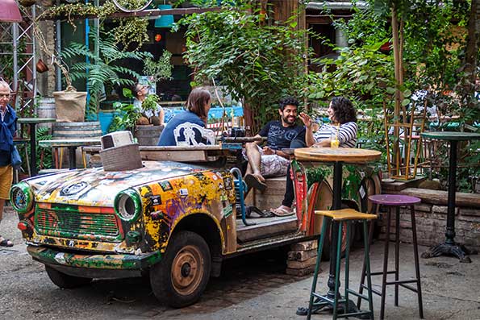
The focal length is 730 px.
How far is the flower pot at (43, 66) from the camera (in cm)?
1308.6
